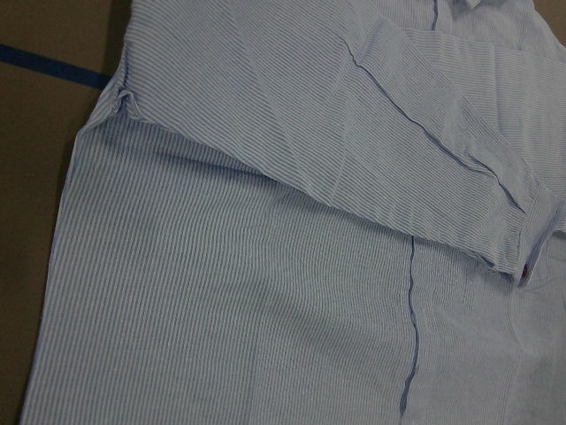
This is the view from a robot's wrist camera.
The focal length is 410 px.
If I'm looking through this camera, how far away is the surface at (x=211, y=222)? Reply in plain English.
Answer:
Estimated at 27.2 centimetres.
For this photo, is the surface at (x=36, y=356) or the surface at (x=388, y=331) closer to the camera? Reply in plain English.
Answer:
The surface at (x=36, y=356) is nearer.
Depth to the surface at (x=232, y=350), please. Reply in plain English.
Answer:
It's 27.0 centimetres away.
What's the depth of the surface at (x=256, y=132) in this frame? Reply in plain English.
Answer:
About 28.5 centimetres from the camera.
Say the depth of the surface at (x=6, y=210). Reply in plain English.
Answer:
Estimated at 21.9 centimetres.
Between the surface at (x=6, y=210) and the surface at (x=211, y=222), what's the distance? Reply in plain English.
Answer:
Roughly 11.4 centimetres in a straight line.
